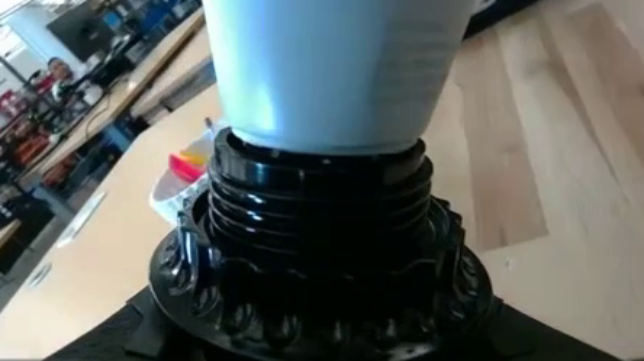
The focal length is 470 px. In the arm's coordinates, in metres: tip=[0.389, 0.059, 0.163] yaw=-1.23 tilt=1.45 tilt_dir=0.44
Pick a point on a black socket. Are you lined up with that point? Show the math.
Black socket: at (322, 234)
Where the gripper would land, going straight down: below the image
Error right in the image ≈ 0.018 m
Error up in the image ≈ -0.031 m (measured parallel to the ground, though from here the point appears above the landing spot)
Image right, in the arm's axes = (cos(yaw), sin(yaw)) = (cos(-1.23), sin(-1.23)) = (0.334, -0.942)
Image up, in the arm's axes = (-sin(yaw), cos(yaw)) = (0.942, 0.334)
Move = error right · image right + error up · image up = 0.018 · (0.334, -0.942) + (-0.031) · (0.942, 0.334) = (-0.023, -0.027) m
Goal = tip + move = (0.389, 0.059) + (-0.023, -0.027) = (0.366, 0.032) m
Distance to move = √((-0.023)² + (-0.027)²) = 0.035 m
Lined up (within 0.02 m)? 0.035 ≥ 0.02, so no
